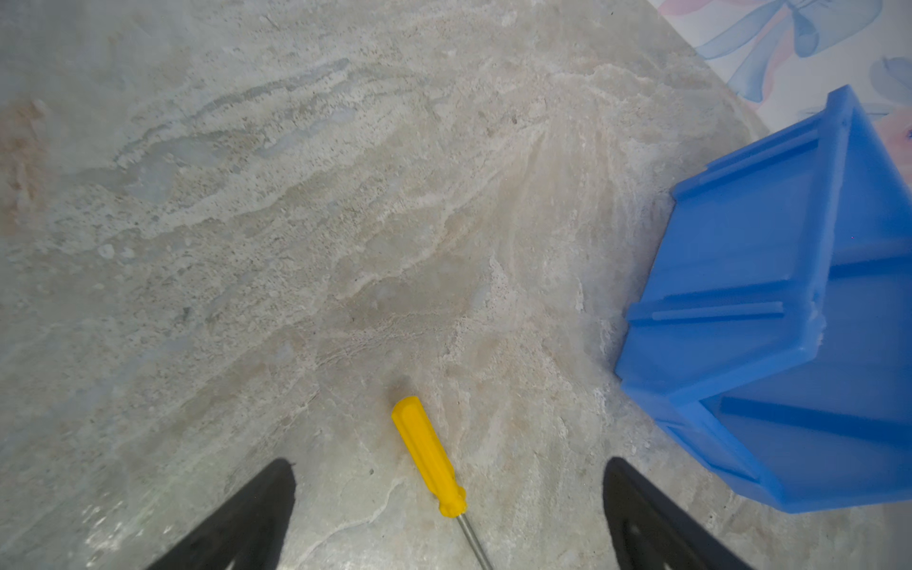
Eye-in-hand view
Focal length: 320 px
tcp to the screwdriver along the approach axis, how far
I need it in millimetres. Digits only. 65
fingertips to the blue bin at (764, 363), forward component along the approach axis only in millimetres? Digits only. 67
Lateral offset, tool tip to the blue bin in millimetres? Digits only. Positive means right. 163
Estimate how far the screwdriver sits to the left or right of the gripper tips. I need it in millimetres. Digits only. Count right as positive. -20
